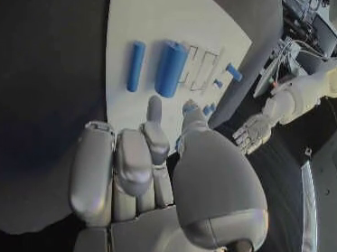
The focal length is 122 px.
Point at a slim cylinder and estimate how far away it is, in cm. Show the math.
Pixel: (135, 66)
Edge pixels: (131, 91), (139, 42)
Apparent span = √((139 − 131)² + (91 − 42)²) = 50 px
Real span ≈ 4.8 cm
Distance = focal length × real span ÷ apparent span = 122 × 4.8 ÷ 50 = 11.7 cm
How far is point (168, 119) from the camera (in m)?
0.272
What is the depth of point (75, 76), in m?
0.096
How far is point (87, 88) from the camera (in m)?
0.115
